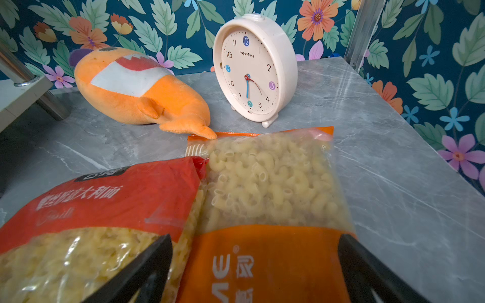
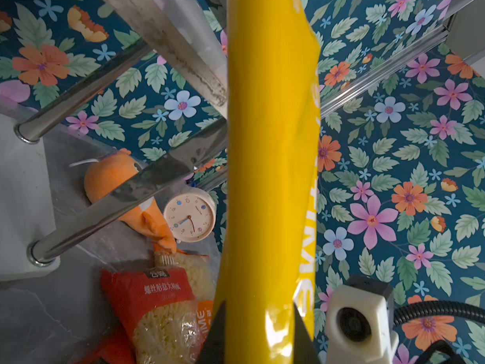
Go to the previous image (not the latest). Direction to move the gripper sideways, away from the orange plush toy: right.
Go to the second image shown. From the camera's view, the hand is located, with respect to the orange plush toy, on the right.
